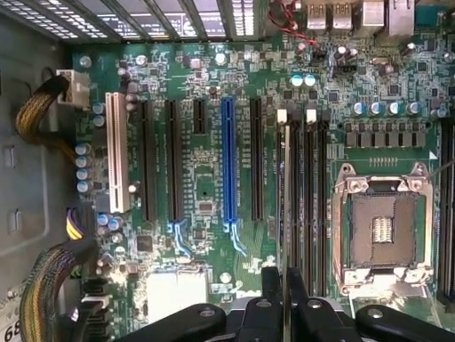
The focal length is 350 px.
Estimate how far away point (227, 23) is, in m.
0.221
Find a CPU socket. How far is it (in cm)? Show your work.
Pixel: (384, 226)
Edge pixels: (382, 177), (383, 291)
Apparent size = √((383 - 382)² + (291 - 177)²) = 114 px
Physical size ≈ 8.6 cm
Distance = focal length · physical size / apparent size = 350 · 8.6 / 114 = 26.4 cm
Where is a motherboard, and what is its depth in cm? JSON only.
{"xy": [194, 70], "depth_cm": 25.9}
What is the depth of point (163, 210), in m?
0.266
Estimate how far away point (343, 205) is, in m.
0.264
